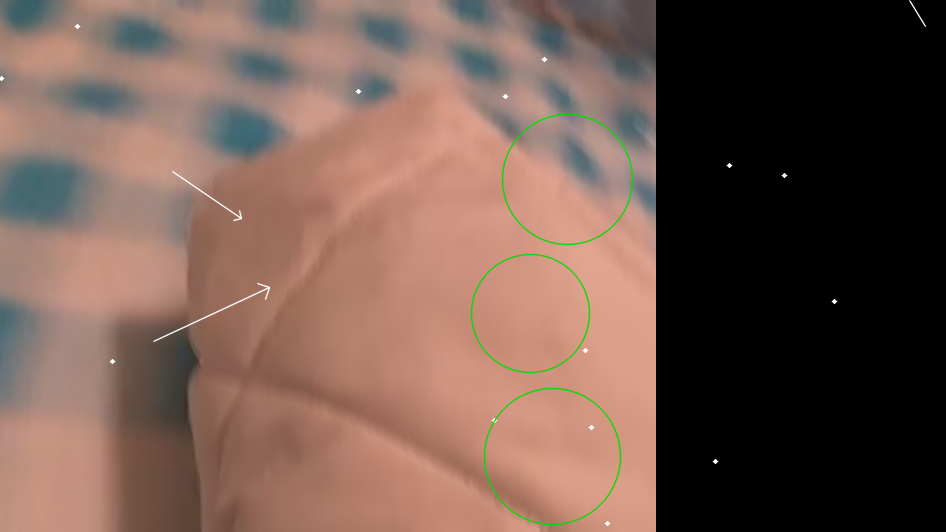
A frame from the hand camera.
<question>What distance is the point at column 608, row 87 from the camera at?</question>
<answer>69.9 cm</answer>
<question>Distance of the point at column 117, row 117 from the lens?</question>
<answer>34.0 cm</answer>
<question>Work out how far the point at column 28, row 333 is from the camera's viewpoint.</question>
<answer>20.8 cm</answer>
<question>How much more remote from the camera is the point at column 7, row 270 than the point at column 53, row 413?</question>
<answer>4.0 cm</answer>
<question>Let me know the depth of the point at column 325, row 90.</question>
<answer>47.3 cm</answer>
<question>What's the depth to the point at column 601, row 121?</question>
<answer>66.7 cm</answer>
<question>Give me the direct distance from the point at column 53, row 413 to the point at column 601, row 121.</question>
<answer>67.1 cm</answer>
